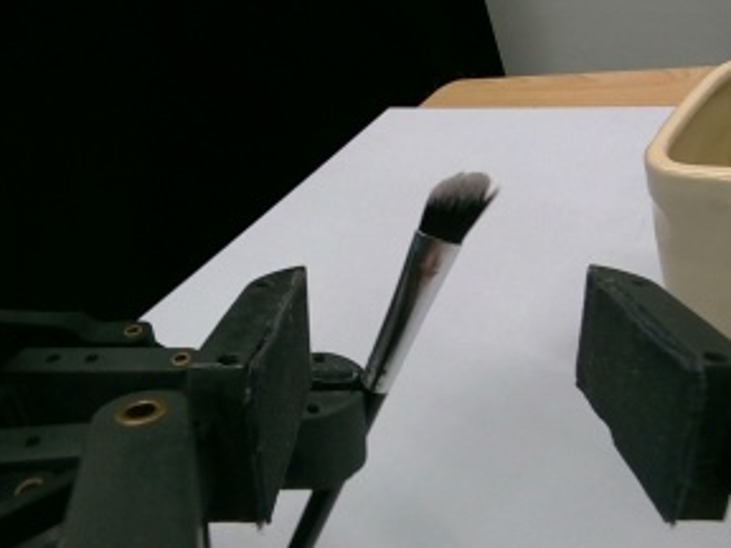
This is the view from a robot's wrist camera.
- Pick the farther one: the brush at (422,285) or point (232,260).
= point (232,260)
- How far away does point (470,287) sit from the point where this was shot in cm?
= 34.3
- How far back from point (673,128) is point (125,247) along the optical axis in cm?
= 99.1
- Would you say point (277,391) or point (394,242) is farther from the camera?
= point (394,242)
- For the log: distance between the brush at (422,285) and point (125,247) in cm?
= 118.6
